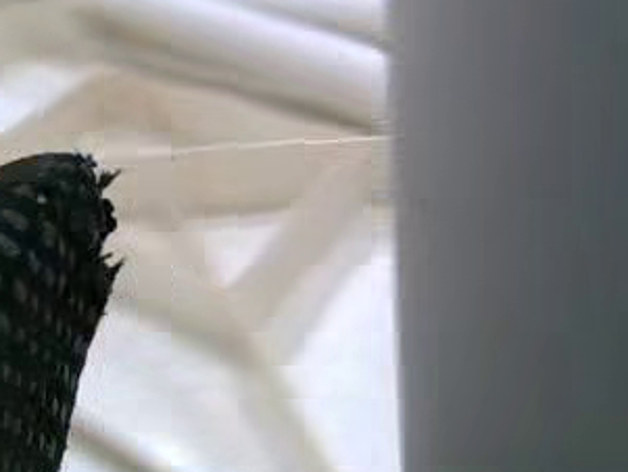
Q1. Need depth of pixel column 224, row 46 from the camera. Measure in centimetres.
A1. 39.4 cm

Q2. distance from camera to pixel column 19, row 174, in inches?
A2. 3.5 in

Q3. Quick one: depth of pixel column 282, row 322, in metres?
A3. 0.280 m

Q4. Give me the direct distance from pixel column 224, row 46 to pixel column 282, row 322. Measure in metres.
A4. 0.167 m

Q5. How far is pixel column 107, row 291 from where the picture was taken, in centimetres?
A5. 9.5 cm

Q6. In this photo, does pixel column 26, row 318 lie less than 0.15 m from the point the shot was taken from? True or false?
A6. true

